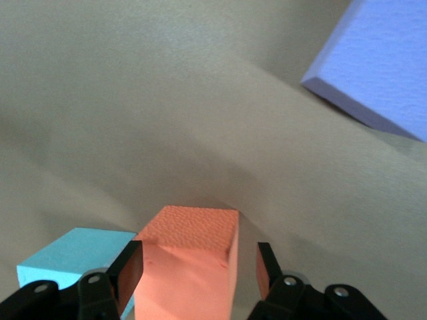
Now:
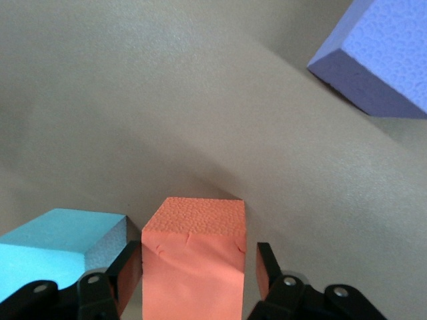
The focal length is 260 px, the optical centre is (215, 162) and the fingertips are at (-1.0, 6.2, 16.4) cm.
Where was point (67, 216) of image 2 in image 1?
[84, 236]
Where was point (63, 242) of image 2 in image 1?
[78, 264]
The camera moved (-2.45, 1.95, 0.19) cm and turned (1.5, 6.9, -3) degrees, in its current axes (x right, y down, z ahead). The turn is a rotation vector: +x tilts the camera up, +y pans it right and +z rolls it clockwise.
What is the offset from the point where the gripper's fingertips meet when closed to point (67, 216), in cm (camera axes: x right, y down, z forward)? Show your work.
Same point in image 1: (84, 236)
Lens distortion: small
With the camera's turn undone = (84, 236) rotated by (-1.5, -6.9, 3) degrees = (36, 241)
Parallax in x = 36 − 67 = -31 px
Pixels from centre = 36 − 215 = -179 px
Depth = (focal length × move right − pixels from centre × move ahead) / parallax = (260 × (-2.45) − (-179) × 0.19) / (-31) = (-637 − (-34.01)) / (-31) = -602.99 / (-31) = 19.5 cm
Right of the camera ≈ -11.3 cm
Down from the camera ≈ 4.1 cm
Offset = (right, down, depth) − fingertips = (-11.3, 4.1, 19.5) − (-1.0, 6.2, 16.4) = (-10.3, -2.1, 3.1) cm
Between the fingers? no
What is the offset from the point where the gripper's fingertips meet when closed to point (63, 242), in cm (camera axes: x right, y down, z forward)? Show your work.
Same point in image 1: (78, 264)
Lens distortion: small
With the camera's turn undone = (78, 264) rotated by (-1.5, -6.9, 3) degrees = (27, 271)
Parallax in x = 27 − 63 = -36 px
Pixels from centre = 27 − 215 = -188 px
Depth = (focal length × move right − pixels from centre × move ahead) / parallax = (260 × (-2.45) − (-188) × 0.19) / (-36) = (-637 − (-35.72)) / (-36) = -601.28 / (-36) = 16.7 cm
Right of the camera ≈ -9.9 cm
Down from the camera ≈ 5.2 cm
Offset = (right, down, depth) − fingertips = (-9.9, 5.2, 16.7) − (-1.0, 6.2, 16.4) = (-8.9, -1.0, 0.3) cm
Between the fingers? no
